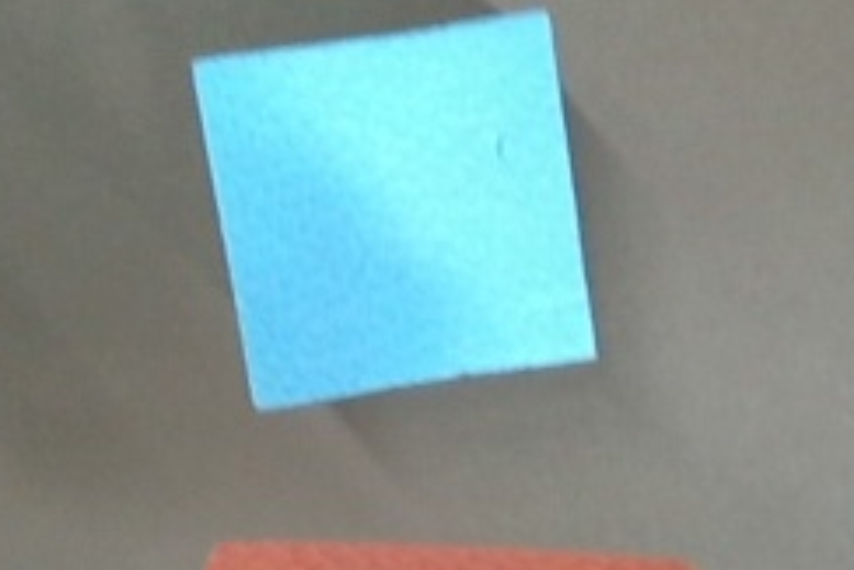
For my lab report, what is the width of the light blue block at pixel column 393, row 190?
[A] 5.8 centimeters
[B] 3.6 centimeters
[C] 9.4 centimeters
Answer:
A
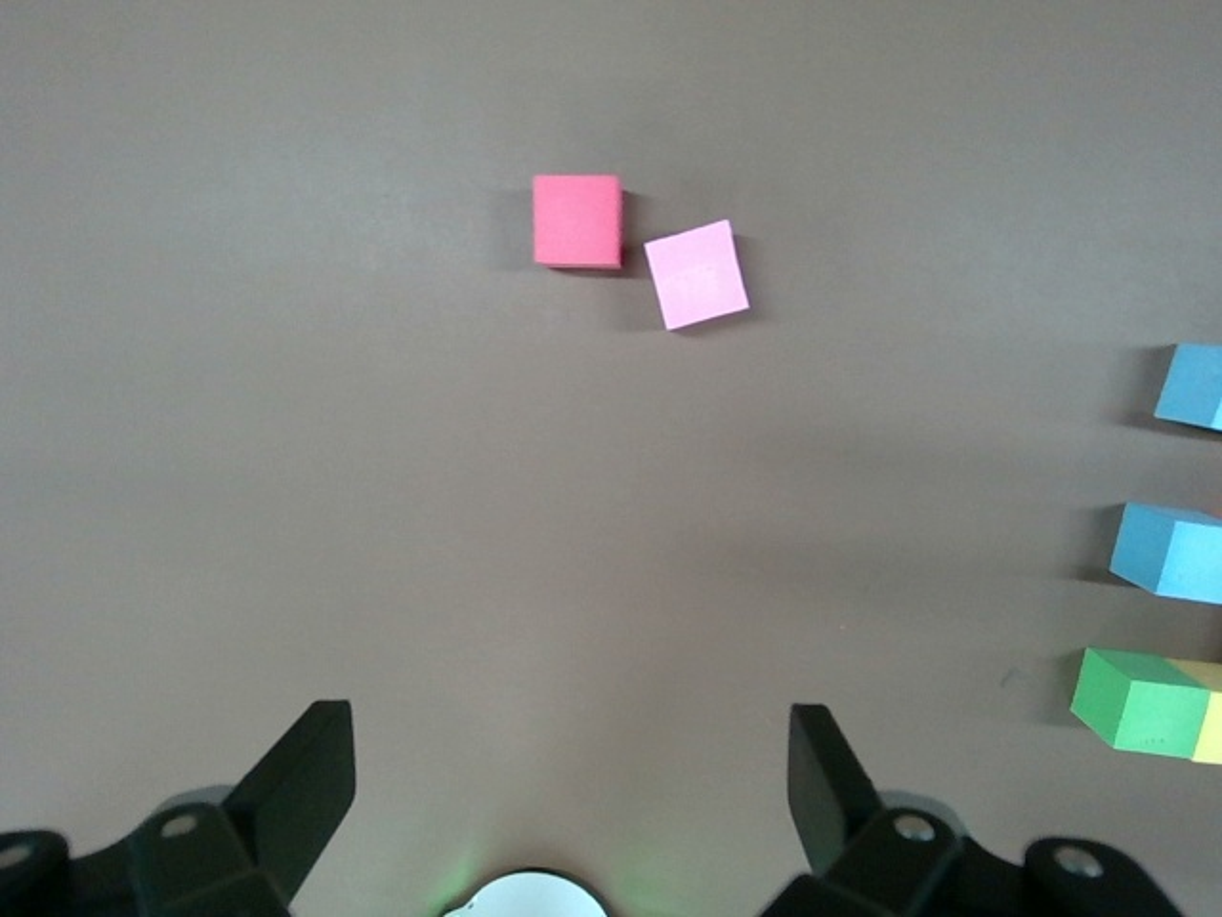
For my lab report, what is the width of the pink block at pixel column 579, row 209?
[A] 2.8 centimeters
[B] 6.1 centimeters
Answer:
B
